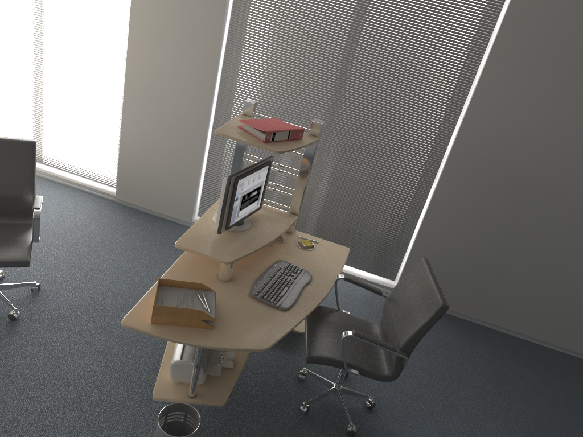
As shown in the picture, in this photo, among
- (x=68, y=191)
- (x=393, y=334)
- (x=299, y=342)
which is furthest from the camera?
(x=68, y=191)

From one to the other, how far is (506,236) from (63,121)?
4.11 m

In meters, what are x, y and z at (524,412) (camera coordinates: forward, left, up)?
(3.62, -1.67, -1.39)

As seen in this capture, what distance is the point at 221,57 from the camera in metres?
4.18

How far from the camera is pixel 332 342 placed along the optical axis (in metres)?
2.96

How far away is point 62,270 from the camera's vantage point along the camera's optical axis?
3825 millimetres

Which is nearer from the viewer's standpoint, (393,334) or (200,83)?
(393,334)

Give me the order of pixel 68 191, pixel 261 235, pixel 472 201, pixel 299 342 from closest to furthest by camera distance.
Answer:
pixel 261 235 < pixel 299 342 < pixel 472 201 < pixel 68 191

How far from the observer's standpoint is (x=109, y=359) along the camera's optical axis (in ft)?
10.4

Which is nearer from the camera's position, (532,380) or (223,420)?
(223,420)

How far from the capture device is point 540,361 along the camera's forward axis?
4.21 metres

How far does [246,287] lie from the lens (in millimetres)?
2932

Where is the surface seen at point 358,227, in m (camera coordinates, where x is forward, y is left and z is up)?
(4.49, -0.60, -0.08)

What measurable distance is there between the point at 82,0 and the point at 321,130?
2.53 meters

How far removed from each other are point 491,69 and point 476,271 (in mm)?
1671

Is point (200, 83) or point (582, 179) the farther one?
point (200, 83)

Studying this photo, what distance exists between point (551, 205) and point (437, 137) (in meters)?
1.03

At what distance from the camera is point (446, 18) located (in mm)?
3657

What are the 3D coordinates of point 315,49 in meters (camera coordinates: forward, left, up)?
(3.96, -0.19, 1.33)

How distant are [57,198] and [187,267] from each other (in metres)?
2.39

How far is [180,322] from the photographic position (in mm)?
2507

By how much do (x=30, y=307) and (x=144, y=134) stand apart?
1826 mm

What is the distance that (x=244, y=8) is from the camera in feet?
13.0
